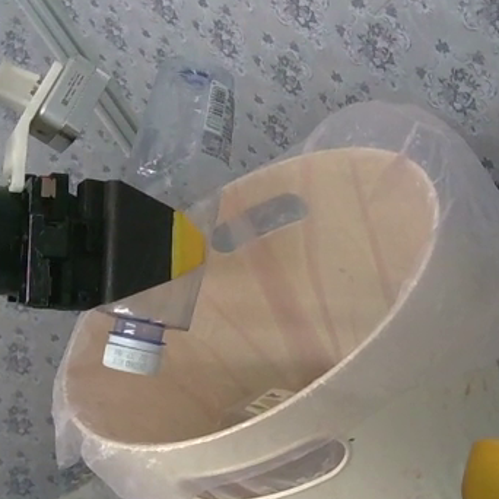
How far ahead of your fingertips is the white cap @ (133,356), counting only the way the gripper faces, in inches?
Roughly 7.4 in.
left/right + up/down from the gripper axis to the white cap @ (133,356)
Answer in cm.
Left 2.5 cm, then down 11.0 cm.
